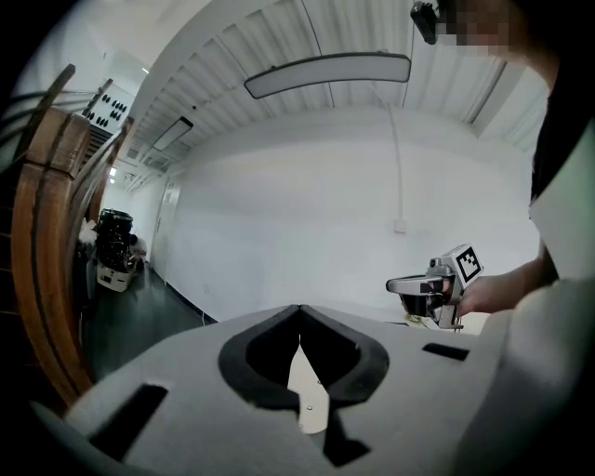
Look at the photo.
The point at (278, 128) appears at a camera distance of 1377 mm.
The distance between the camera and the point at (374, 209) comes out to 948 mm.
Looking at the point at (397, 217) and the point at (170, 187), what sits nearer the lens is the point at (397, 217).
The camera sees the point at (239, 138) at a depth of 1599 mm.
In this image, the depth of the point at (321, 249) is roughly 1048 mm.
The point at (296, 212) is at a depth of 1160 mm.
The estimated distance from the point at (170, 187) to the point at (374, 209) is 3577 mm.
